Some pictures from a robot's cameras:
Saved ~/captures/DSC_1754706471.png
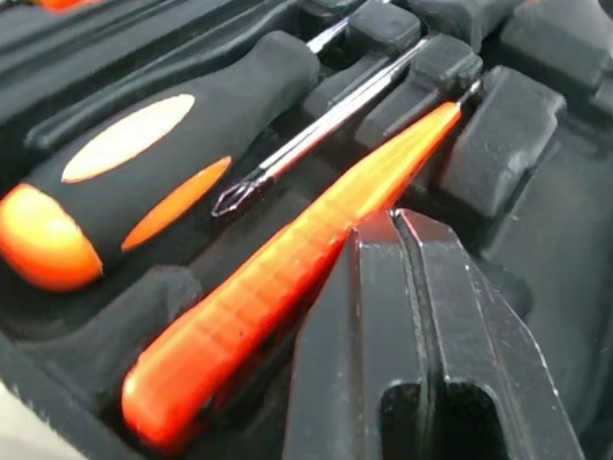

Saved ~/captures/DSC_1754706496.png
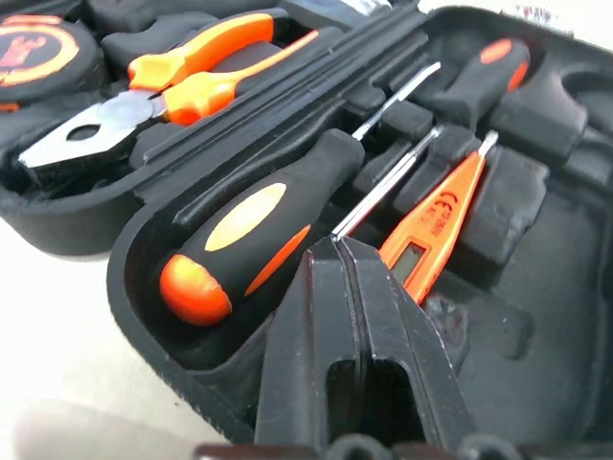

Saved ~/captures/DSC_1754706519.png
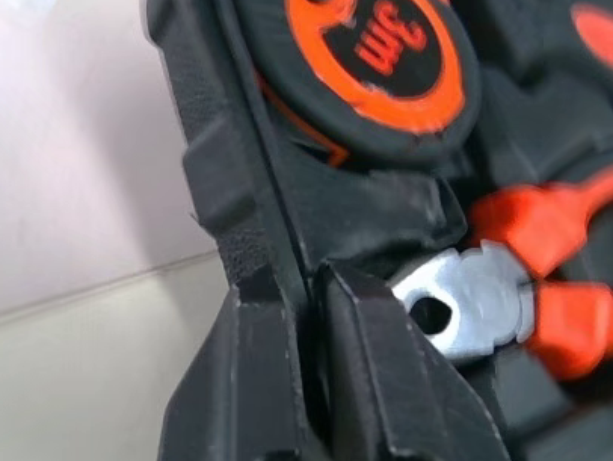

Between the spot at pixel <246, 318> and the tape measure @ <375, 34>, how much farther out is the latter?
46 millimetres

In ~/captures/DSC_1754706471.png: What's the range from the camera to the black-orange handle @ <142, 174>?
103 millimetres

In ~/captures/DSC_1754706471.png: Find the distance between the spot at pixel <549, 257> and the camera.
128 millimetres

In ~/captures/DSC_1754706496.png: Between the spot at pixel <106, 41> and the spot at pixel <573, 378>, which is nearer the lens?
the spot at pixel <573, 378>

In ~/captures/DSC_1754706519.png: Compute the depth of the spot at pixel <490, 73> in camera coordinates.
144 millimetres

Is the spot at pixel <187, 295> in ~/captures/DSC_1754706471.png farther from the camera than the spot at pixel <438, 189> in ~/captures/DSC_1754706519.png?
nope

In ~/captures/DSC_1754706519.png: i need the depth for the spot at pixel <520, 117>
139 millimetres

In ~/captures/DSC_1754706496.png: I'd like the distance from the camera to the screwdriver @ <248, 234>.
103 millimetres

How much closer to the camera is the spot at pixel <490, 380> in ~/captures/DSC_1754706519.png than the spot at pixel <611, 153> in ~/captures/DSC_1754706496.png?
47 millimetres

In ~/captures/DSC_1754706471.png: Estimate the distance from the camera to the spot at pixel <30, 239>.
95 millimetres

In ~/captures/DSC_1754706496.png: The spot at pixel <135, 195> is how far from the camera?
107 millimetres

